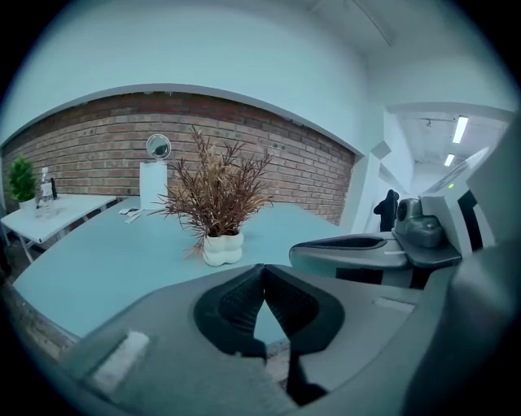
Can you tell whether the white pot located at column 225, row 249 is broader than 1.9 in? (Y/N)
Y
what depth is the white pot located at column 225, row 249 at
9.7 in
